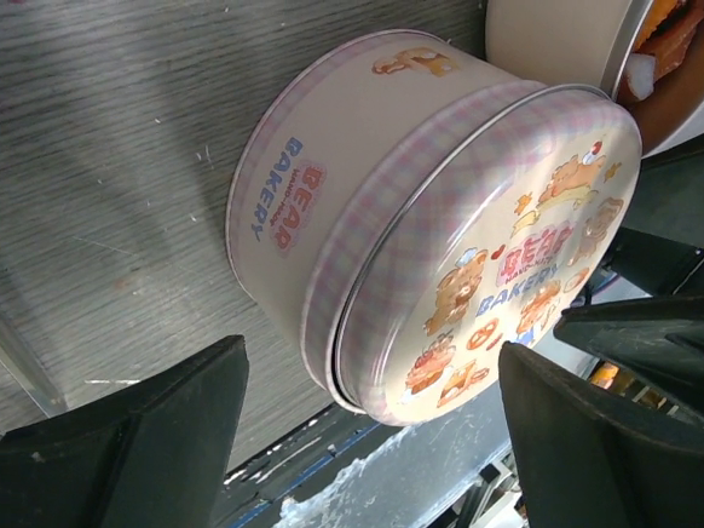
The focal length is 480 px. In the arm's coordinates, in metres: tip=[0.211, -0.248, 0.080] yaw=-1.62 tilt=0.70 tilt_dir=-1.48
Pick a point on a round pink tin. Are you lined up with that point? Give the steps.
Round pink tin: pixel (428, 200)
Where the gripper would land, going straight down: (372, 346)
Gap right in the picture ≈ 0.015 m
Gap up in the picture ≈ 0.051 m
Picture right, in the arm's axes = (cos(yaw), sin(yaw)) = (cos(-1.62), sin(-1.62)) = (-0.049, -0.999)
Picture up, in the arm's axes = (-sin(yaw), cos(yaw)) = (0.999, -0.049)
Move = gap right × picture right + gap up × picture up = 0.015 × (-0.049, -0.999) + 0.051 × (0.999, -0.049) = (0.050, -0.017) m
Goal = tip + move = (0.211, -0.248) + (0.050, -0.017) = (0.261, -0.265) m
Length of the move = √(0.050² + (-0.017)²) = 0.053 m
Lined up (within 0.02 m)? 0.053 ≥ 0.02, so no
